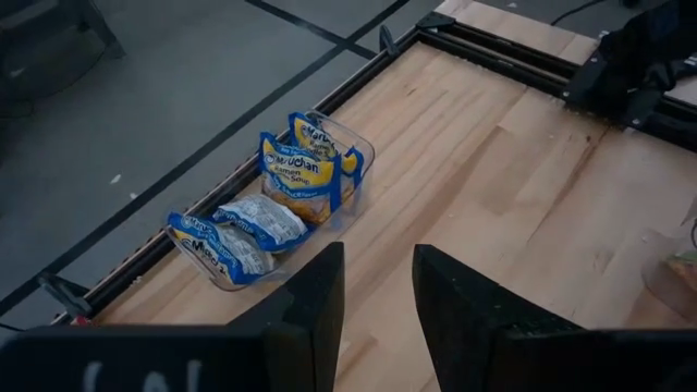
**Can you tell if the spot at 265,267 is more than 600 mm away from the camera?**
no

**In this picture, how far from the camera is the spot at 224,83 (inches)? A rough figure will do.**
around 81 in

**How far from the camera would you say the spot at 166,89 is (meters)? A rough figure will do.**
around 2.08 m

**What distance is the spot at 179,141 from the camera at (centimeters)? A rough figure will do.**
around 184 cm

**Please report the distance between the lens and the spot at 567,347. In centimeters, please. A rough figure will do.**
around 4 cm

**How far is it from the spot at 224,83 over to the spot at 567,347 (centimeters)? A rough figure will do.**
around 228 cm

